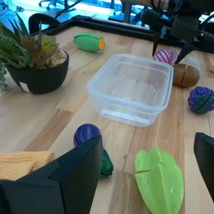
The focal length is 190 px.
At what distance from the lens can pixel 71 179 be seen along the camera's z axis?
6.7 cm

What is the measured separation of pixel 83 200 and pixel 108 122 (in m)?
0.23

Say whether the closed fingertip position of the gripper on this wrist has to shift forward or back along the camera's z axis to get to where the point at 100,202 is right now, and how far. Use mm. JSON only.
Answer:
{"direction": "forward", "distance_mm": 95}

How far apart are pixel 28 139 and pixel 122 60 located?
0.24 m

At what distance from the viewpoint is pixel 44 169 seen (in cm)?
7.0

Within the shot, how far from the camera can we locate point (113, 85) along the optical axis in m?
0.39

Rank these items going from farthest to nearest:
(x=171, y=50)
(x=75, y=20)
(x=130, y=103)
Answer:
(x=75, y=20) > (x=171, y=50) > (x=130, y=103)

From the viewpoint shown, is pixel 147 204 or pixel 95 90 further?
pixel 95 90

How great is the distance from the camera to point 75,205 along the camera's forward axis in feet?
0.23

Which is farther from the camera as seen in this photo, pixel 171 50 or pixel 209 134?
pixel 171 50

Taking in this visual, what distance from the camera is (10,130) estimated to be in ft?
0.92

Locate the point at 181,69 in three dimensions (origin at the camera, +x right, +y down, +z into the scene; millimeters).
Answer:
(159, -81, 396)

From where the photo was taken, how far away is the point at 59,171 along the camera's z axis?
6.6 centimetres

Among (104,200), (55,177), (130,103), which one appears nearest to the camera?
(55,177)

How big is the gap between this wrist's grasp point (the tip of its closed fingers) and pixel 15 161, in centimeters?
15.8

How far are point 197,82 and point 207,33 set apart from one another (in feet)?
0.41

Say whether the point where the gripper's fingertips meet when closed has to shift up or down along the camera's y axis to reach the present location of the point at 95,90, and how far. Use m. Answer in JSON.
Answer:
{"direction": "up", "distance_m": 0.045}

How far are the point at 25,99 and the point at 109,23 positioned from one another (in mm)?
523

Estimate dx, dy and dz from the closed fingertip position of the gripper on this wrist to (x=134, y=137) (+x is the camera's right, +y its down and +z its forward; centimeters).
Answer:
(1.8, 2.5, 17.6)

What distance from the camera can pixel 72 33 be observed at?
658mm

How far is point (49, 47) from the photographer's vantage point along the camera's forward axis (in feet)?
1.11

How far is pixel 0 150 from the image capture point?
0.25 metres

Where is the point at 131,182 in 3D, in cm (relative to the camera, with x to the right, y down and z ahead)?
(2.9, 8.9, 22.2)

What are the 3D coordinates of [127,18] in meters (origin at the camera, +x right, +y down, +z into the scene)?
(0.216, -0.910, 1.979)

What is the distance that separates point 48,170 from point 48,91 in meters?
0.30

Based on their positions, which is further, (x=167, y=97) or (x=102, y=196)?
(x=167, y=97)

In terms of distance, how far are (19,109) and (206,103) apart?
1.010 ft
